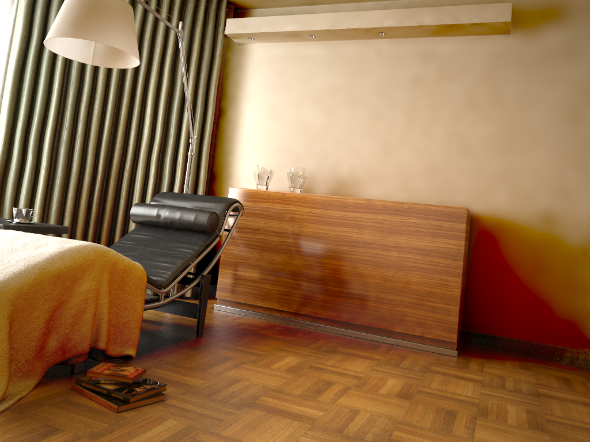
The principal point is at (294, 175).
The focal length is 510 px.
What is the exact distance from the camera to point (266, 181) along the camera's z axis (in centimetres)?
379

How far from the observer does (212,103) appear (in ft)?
13.7

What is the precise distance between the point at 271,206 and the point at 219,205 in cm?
59

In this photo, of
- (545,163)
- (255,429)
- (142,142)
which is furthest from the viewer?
(142,142)

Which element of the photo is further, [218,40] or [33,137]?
[218,40]

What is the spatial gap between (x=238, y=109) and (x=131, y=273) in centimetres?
229

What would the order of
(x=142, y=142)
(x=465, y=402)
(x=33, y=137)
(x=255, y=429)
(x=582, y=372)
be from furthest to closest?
(x=142, y=142) → (x=33, y=137) → (x=582, y=372) → (x=465, y=402) → (x=255, y=429)

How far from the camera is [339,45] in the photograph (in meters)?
4.05

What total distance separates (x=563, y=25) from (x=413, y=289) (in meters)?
2.06

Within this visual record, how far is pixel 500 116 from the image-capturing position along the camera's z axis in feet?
11.6

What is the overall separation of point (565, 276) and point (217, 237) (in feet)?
7.30

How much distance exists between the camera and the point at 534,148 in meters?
3.42

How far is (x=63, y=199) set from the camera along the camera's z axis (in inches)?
147

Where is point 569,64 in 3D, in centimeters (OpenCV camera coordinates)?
(184, -74, 341)

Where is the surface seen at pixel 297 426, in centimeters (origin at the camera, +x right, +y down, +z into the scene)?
(1, 86, 174)

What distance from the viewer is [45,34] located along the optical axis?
12.3 feet

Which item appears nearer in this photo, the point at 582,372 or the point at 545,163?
the point at 582,372

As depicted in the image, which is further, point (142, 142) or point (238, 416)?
point (142, 142)

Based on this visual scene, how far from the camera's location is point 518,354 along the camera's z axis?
3.30 metres

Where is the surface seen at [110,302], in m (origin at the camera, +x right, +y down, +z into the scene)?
(-0.79, 0.54, 2.17)

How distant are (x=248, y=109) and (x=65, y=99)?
1.40m

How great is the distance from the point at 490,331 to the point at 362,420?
1854 millimetres

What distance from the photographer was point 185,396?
1.90 metres
